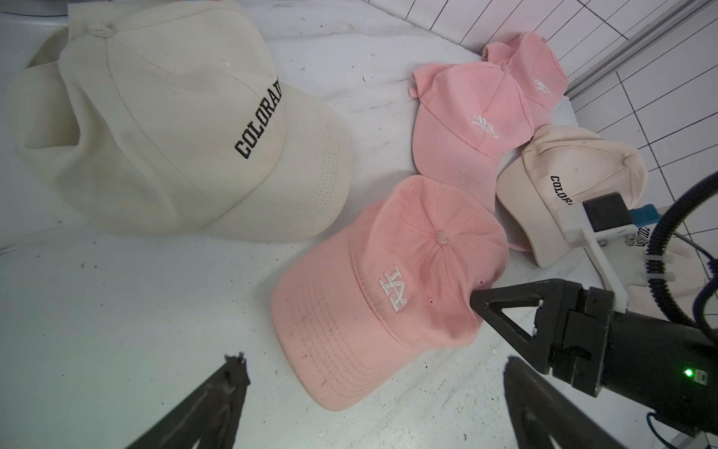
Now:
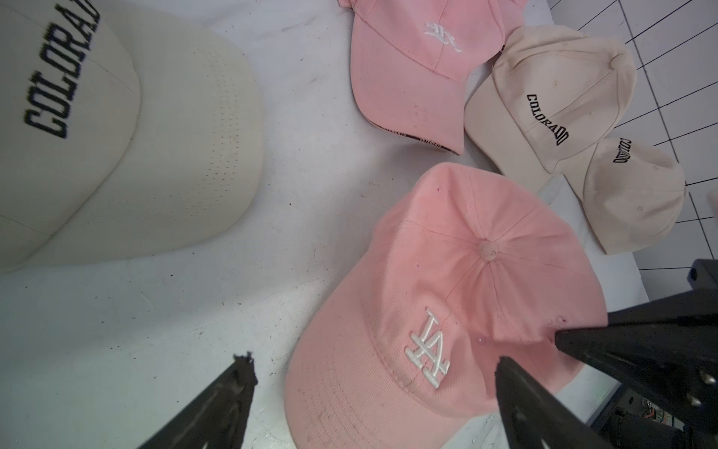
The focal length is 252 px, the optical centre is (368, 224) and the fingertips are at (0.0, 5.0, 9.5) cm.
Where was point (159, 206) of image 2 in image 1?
[280, 210]
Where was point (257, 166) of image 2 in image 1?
[344, 195]
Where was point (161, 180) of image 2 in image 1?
[286, 193]
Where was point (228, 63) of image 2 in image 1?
[336, 126]
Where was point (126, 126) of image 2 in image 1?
[275, 156]
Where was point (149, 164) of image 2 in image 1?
[281, 182]
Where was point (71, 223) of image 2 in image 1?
[230, 211]
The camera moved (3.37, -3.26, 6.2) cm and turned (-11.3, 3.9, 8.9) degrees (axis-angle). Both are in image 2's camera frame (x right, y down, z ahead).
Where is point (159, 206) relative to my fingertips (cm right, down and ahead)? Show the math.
Match in image 1: (280, 210)
Lens distortion: small
Without the rotation = (280, 210) rotated by (11.3, -3.9, -8.9) degrees = (253, 174)
Parallax in x = 253 - 159 = 94 px
Pixels from centre = 253 - 368 = -115 px
Depth = (focal length * move right - pixels from centre * move ahead) / parallax = (252 * 3.37 - (-115) * 6.2) / 94 = (849.24 - (-713)) / 94 = 1562.24 / 94 = 16.6 cm
Right of the camera ≈ -13.9 cm
Down from the camera ≈ -1.1 cm
From the fingertips = (right, down, depth) - fingertips = (-13.9, -1.1, 16.6) - (0.0, 5.0, 9.5) = (-13.9, -6.1, 7.1) cm
Between the fingers? no
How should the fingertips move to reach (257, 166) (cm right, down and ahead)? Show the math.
Match in image 1: (344, 195)
Lens distortion: small
Without the rotation = (344, 195) rotated by (11.3, -3.9, -8.9) degrees = (317, 148)
Parallax in x = 317 - 257 = 60 px
Pixels from centre = 317 - 368 = -51 px
Depth = (focal length * move right - pixels from centre * move ahead) / parallax = (252 * 3.37 - (-51) * 6.2) / 60 = (849.24 - (-316.2)) / 60 = 1165.44 / 60 = 19.4 cm
Right of the camera ≈ -8.6 cm
Down from the camera ≈ -4.2 cm
From the fingertips = (right, down, depth) - fingertips = (-8.6, -4.2, 19.4) - (0.0, 5.0, 9.5) = (-8.6, -9.2, 9.9) cm
Between the fingers? no
